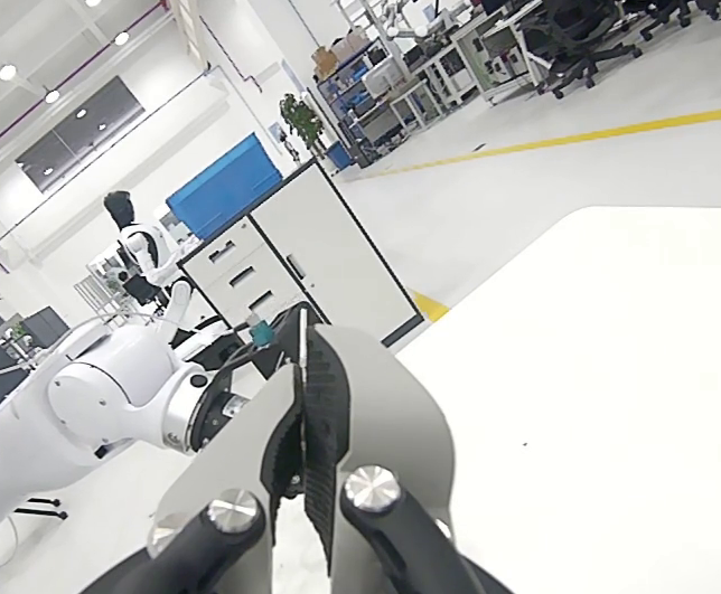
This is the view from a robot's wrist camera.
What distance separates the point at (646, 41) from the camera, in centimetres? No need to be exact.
459 cm

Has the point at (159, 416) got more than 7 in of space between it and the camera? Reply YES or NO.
YES

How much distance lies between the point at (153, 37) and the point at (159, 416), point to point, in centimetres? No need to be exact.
701 cm

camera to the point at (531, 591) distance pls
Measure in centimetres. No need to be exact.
31 cm

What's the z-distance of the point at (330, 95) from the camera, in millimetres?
6161 mm

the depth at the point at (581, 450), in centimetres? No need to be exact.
39 cm

